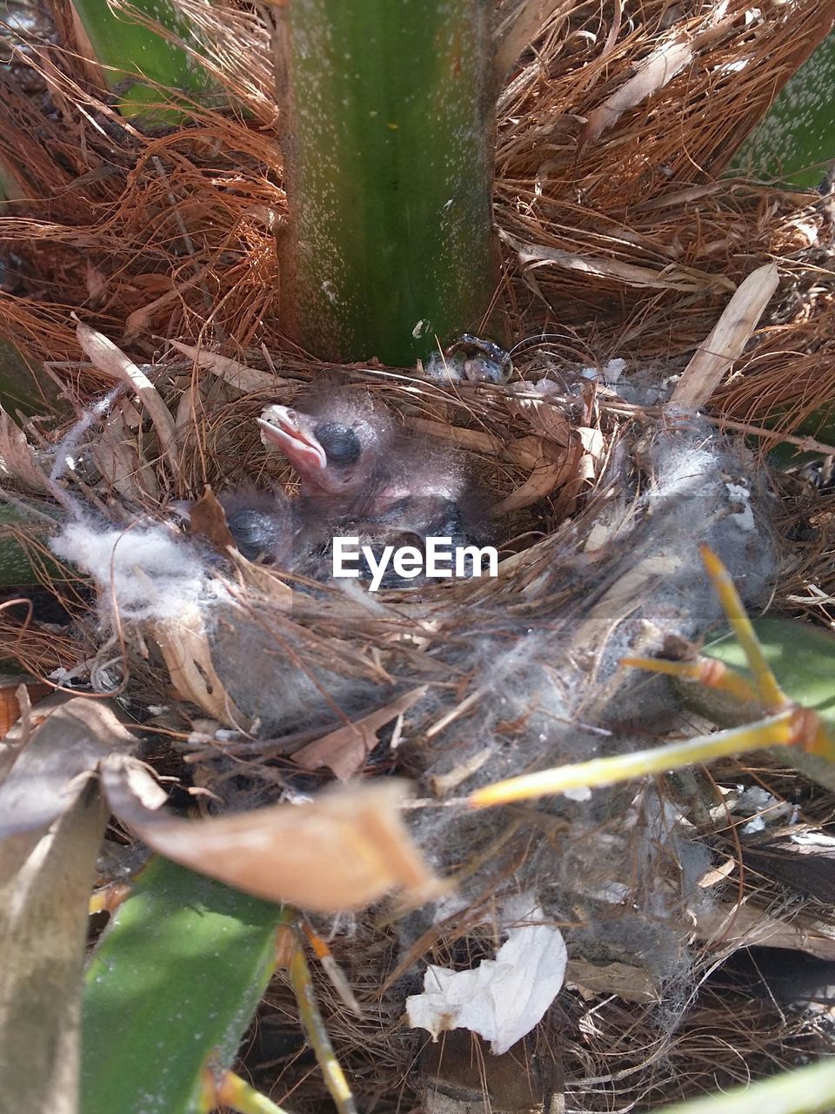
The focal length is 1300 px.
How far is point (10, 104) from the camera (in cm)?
26.8
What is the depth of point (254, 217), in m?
0.262
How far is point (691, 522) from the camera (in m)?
0.223
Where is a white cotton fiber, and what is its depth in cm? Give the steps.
Location: (135, 568)
Edge pixels: (56, 536), (202, 595)
Size in pixels = sqrt((202 - 56)**2 + (595 - 536)**2) = 157 px
Real size ~ 2.7 cm
Depth = focal length * real size / size in pixels = 1300 * 2.7 / 157 = 22.4 cm
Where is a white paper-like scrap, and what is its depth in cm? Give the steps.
Location: (497, 983)
Edge pixels: (430, 1031), (561, 936)
Size in pixels = sqrt((561 - 430)**2 + (1031 - 936)**2) = 162 px
Real size ~ 2.7 cm
Depth = focal length * real size / size in pixels = 1300 * 2.7 / 162 = 21.7 cm
